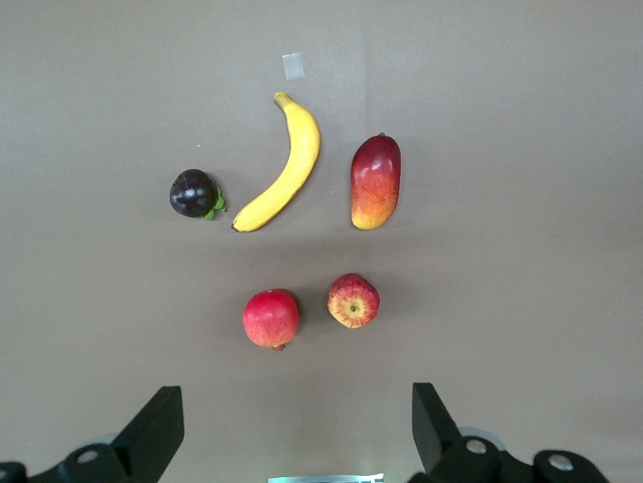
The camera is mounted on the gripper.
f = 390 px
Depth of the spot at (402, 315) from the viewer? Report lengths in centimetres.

58.0 cm

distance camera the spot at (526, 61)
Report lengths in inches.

19.4 in

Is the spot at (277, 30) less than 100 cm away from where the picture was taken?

Yes

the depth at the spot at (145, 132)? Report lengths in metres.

0.520 m

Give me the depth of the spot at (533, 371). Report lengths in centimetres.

59.8 cm

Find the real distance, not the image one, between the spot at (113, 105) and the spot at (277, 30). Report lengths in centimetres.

23.8 cm

